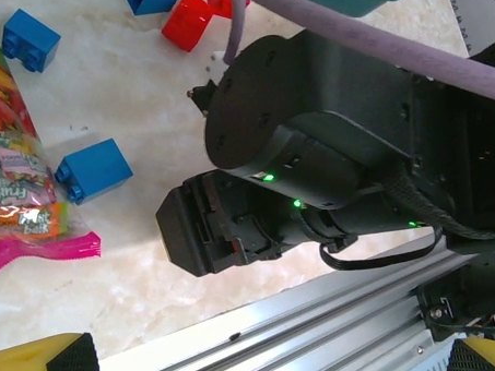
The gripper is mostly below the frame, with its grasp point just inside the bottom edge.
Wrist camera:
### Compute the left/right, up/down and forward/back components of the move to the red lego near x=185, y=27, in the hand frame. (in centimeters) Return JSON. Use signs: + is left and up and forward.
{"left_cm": 8.0, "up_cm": 4.2, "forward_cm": 34.9}

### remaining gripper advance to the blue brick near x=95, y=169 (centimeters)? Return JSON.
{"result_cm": 21.3}

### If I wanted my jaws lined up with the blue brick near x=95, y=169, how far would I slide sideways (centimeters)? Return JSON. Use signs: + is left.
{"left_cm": 12.6}

